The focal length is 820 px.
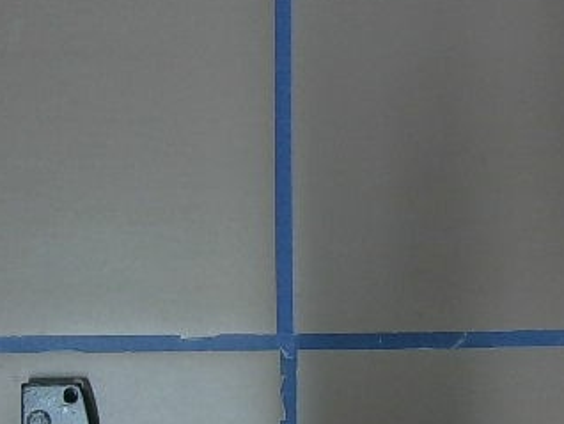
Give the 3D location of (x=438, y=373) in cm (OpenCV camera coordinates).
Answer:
(9.3, 9.6, 48.1)

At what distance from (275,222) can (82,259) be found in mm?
116

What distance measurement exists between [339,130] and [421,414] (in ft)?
0.576

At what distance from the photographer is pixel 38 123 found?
0.490 m

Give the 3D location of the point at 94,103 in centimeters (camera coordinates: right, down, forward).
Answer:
(-11.0, -6.3, 49.0)

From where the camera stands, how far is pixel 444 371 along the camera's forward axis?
18.95 inches

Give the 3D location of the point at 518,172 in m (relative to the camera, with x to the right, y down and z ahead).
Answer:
(0.141, -0.023, 0.486)

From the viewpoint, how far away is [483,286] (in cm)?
48.3

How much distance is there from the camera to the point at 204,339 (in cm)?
48.4

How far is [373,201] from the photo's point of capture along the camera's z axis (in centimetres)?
48.6

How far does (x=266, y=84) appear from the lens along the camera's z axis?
48.9 cm

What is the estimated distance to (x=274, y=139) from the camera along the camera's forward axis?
0.488 metres

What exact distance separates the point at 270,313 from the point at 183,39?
169mm

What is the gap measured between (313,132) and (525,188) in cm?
13.1

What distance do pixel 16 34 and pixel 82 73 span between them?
0.145ft

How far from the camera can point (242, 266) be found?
48.5cm

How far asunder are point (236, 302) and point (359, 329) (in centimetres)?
7.4

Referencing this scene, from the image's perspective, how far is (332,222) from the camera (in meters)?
0.486
